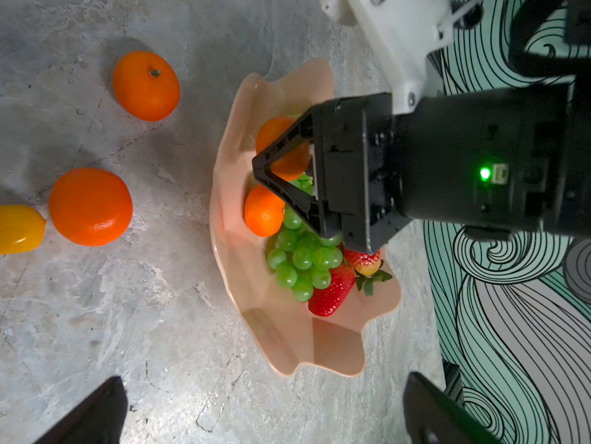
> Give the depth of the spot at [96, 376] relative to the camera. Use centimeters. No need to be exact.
17 centimeters
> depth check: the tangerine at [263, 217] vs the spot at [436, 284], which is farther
The spot at [436, 284]
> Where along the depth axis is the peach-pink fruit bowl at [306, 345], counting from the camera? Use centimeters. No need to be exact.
25 centimeters
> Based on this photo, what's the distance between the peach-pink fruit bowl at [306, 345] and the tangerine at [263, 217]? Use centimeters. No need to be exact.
11 centimeters
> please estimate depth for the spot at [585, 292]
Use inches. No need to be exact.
20 inches
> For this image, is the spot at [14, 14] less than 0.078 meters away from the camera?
No
